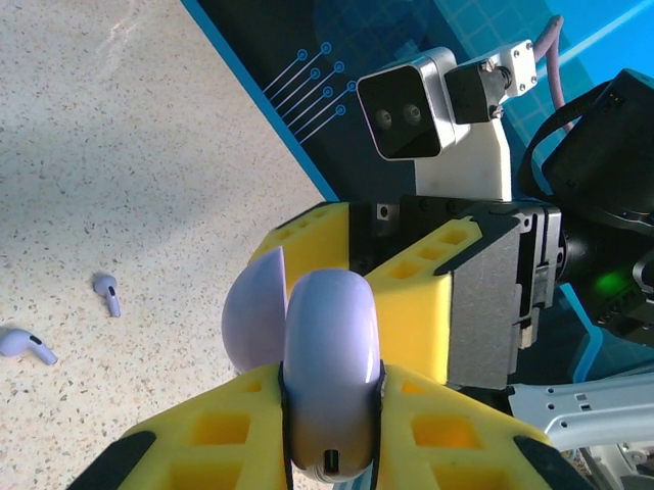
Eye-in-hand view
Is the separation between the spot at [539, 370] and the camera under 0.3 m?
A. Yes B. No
B
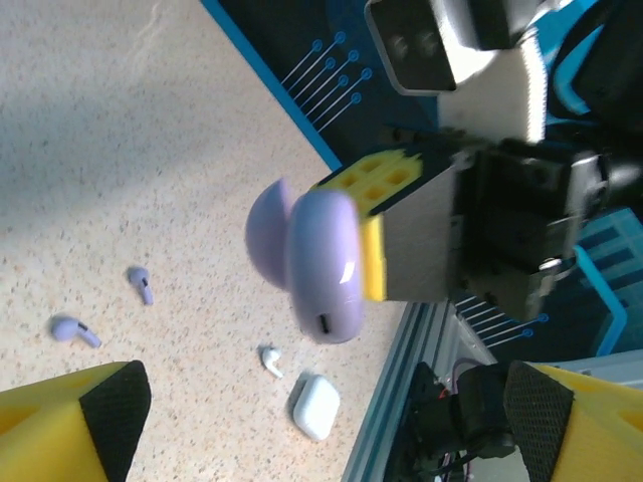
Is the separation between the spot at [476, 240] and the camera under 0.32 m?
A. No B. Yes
B
